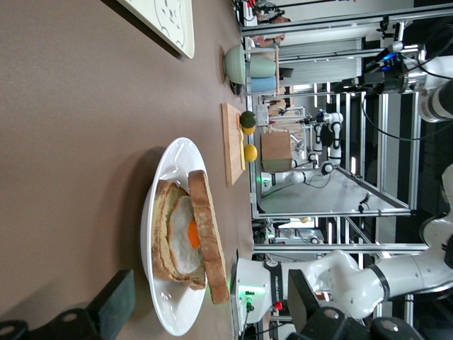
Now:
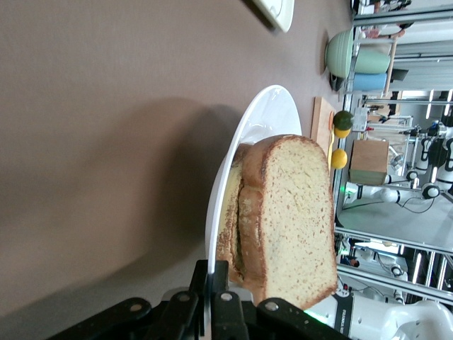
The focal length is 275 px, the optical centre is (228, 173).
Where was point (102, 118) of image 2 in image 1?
[83, 149]
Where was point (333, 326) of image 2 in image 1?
[270, 292]
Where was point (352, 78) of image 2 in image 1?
[249, 82]
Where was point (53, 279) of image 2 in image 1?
[71, 267]
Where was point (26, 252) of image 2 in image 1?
[55, 248]
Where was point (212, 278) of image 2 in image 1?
on the gripper
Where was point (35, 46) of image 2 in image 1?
[42, 109]
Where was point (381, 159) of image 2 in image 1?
[285, 147]
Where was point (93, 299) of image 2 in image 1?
[95, 282]
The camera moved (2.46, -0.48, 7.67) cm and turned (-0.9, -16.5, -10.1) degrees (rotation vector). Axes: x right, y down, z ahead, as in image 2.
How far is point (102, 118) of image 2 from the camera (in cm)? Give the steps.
Same point in image 1: (83, 149)
Lens distortion: small
With the camera's turn undone = (83, 149) rotated by (0.9, 16.5, 10.1) degrees = (178, 131)
Disparity in x = 178 - 102 = 76 px
Pixels from centre = 178 - 228 = -50 px
Depth = (focal length × move right - pixels from centre × move ahead) / disparity = (275 × 2.46 - (-50) × 7.67) / 76 = (676.5 - (-383.5)) / 76 = 1060 / 76 = 13.9 cm
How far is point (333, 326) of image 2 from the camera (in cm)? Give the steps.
Same point in image 1: (270, 292)
Lens distortion: small
With the camera's turn undone = (270, 292) rotated by (0.9, 16.5, 10.1) degrees = (332, 309)
Disparity in y = 309 - 326 = -17 px
Pixels from centre = 309 - 173 = 136 px
Depth = (focal length × move down - pixels from centre × move ahead) / disparity = (275 × (-0.48) - 136 × 7.67) / (-17) = (-132 - 1043.12) / (-17) = -1175.12 / (-17) = 69.1 cm
